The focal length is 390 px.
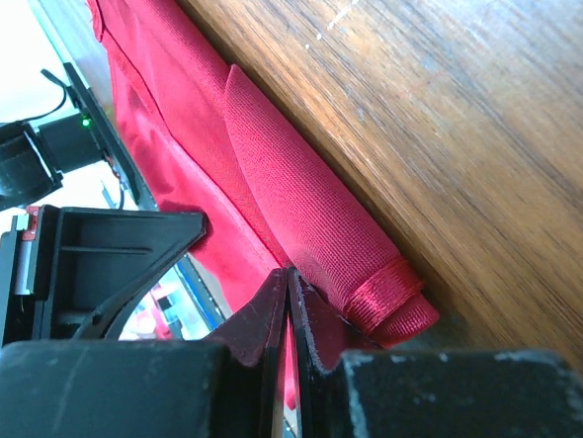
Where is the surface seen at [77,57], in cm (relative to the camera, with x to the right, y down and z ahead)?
(-24.3, -18.3, 44.3)

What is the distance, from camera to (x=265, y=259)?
0.526 ft

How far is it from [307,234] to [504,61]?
5.6 cm

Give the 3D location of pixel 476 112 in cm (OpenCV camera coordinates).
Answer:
(2.9, -1.7, 6.1)

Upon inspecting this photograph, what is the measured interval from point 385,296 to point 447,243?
0.057ft

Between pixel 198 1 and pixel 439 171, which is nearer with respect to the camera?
pixel 439 171

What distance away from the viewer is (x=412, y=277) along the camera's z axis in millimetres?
87

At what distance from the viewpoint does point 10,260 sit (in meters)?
0.20

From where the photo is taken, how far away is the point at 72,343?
34mm

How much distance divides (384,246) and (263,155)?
0.04 meters

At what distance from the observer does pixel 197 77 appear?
128 millimetres

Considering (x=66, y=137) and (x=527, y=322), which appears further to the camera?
(x=66, y=137)

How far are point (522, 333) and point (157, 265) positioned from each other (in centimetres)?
19.4

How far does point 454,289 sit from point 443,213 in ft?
0.06

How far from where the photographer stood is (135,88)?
8.08 inches

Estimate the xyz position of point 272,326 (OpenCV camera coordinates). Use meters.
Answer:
(-0.004, 0.025, 0.088)

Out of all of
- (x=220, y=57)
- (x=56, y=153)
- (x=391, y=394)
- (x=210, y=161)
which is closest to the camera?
(x=391, y=394)

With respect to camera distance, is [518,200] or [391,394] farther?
[518,200]

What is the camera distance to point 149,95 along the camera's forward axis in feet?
0.64

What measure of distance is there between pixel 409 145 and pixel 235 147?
0.06m

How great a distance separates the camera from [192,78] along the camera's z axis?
0.13 metres

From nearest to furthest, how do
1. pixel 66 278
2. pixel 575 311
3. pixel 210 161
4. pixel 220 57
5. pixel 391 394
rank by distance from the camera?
pixel 391 394, pixel 575 311, pixel 220 57, pixel 210 161, pixel 66 278

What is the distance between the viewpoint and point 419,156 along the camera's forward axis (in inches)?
2.95
